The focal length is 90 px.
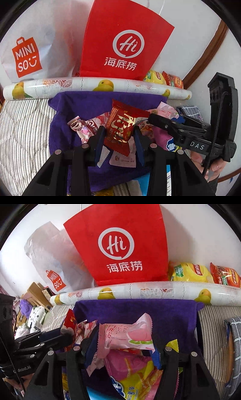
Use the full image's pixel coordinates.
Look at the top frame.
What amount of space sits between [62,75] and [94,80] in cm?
9.7

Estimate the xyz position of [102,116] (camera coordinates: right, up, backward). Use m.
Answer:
(-0.034, -0.025, -0.191)

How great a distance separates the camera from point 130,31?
168 millimetres

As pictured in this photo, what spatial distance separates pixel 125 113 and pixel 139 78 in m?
0.230

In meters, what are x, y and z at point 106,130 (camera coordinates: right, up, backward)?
(-0.017, -0.034, -0.120)

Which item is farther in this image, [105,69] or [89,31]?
[105,69]

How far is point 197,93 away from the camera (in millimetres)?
492

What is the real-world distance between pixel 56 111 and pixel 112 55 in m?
0.204

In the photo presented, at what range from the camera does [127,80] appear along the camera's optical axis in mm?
252

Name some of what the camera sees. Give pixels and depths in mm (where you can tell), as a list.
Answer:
- white shopping bag [30, 57]
- red paper bag [123, 42]: 191 mm
- fruit-print roll [75, 84]: 194 mm
- red snack packet [120, 120]: 115 mm
- purple towel [84, 105]: 219 mm

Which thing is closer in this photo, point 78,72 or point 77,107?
point 77,107

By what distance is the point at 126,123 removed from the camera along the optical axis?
0.112 meters

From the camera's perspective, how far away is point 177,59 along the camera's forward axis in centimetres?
39.9

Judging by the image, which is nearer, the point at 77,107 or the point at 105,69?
the point at 77,107

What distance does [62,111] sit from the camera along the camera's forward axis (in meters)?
0.159

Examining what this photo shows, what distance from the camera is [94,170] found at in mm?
139

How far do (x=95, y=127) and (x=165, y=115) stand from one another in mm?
137

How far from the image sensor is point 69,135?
0.508 ft
